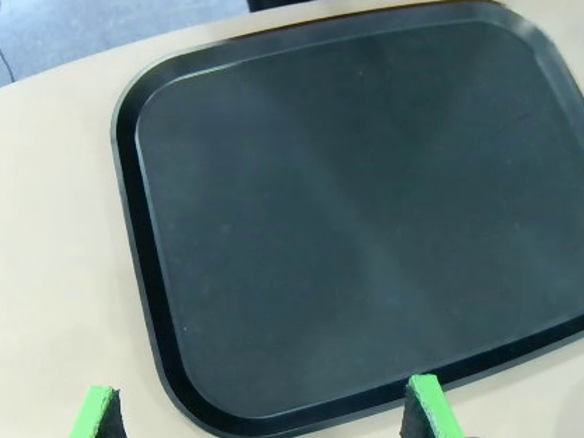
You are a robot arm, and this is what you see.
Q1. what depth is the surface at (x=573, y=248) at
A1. 317 millimetres

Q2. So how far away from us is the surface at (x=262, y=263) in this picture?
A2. 309 millimetres

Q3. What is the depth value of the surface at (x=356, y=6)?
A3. 373 millimetres

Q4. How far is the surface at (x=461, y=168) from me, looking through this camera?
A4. 332 millimetres

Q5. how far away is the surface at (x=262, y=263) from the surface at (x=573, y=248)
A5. 215 millimetres

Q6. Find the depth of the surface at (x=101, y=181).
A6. 329 millimetres

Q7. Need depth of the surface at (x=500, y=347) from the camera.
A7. 296 millimetres

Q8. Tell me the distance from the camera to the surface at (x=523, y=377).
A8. 295 millimetres

